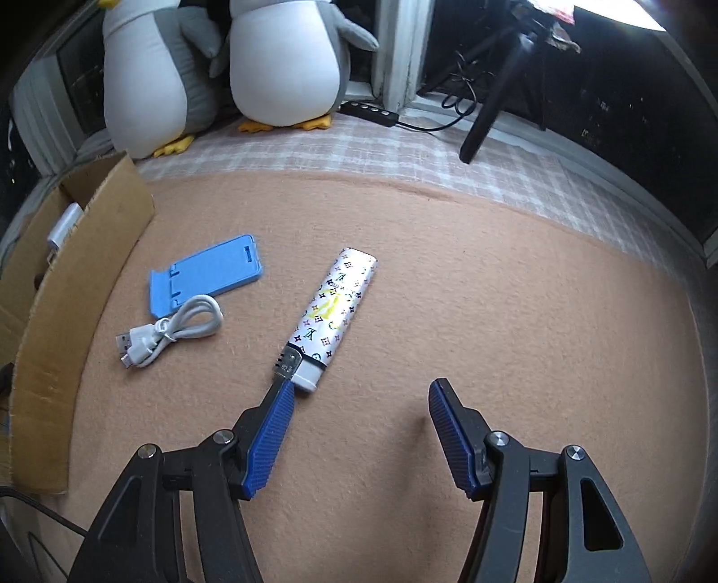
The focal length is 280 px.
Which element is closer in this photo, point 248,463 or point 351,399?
point 248,463

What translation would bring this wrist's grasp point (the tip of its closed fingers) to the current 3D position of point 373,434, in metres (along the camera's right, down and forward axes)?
(0.005, 0.022, -0.006)

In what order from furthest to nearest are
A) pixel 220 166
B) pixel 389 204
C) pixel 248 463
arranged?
1. pixel 220 166
2. pixel 389 204
3. pixel 248 463

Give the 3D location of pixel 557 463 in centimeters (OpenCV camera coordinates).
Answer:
(6.4, 4.9, 6.3)

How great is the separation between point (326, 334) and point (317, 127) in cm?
23.6

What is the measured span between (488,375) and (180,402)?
0.557 feet

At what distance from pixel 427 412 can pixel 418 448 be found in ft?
0.062

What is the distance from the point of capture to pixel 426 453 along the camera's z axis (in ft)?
0.393

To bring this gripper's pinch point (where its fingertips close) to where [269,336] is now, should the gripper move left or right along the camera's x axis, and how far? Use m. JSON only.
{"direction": "left", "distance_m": 0.050}

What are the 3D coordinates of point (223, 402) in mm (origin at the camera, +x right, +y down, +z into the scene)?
(-71, 47, 125)

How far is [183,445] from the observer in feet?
0.368

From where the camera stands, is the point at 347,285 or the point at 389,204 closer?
the point at 347,285

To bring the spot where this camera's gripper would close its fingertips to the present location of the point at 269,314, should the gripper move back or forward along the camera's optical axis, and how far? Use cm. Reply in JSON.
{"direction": "forward", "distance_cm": 1.9}

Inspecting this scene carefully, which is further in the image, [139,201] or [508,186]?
[508,186]

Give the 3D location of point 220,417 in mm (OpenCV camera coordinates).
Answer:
(-72, 54, 121)

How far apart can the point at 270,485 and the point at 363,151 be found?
10.32 inches

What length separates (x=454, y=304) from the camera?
0.513ft

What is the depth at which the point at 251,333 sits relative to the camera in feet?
0.468

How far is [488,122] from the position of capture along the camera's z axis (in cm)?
19.5

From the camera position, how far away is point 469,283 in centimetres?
16.3

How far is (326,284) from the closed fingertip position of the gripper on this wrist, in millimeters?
57

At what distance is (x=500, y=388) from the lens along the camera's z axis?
0.442 feet

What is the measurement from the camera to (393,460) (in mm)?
118

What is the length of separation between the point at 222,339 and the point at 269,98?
0.742 feet

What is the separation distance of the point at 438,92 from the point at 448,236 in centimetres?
25.4

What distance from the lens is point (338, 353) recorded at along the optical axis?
0.461 ft

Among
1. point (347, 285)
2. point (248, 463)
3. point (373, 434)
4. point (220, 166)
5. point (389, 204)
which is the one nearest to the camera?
point (248, 463)
